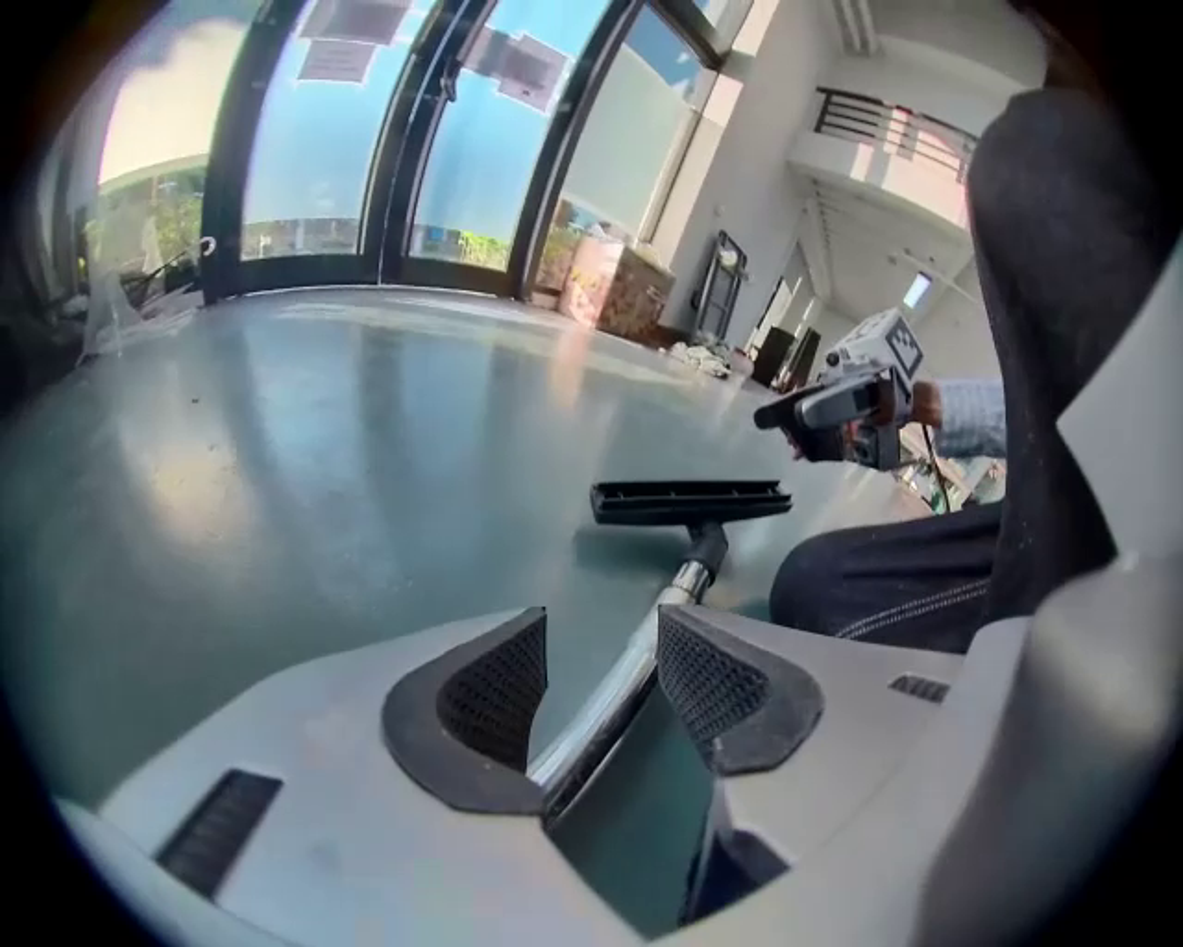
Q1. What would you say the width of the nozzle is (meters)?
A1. ~0.053 m.

